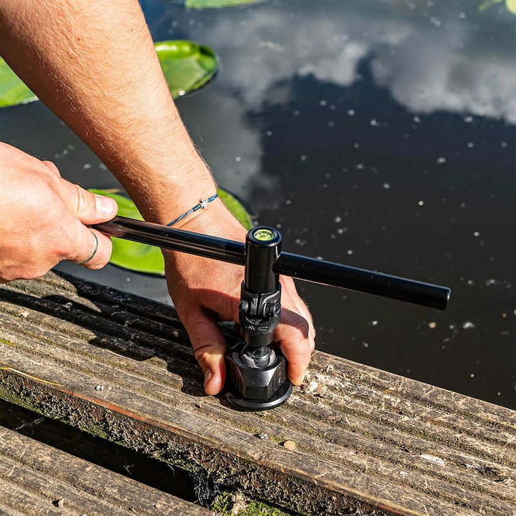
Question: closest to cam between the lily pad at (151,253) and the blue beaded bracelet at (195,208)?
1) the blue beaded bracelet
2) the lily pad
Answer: 1)

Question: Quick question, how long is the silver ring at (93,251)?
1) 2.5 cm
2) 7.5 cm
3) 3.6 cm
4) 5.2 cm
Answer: 1)

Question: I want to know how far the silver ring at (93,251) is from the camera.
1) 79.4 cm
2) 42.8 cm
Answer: 1)

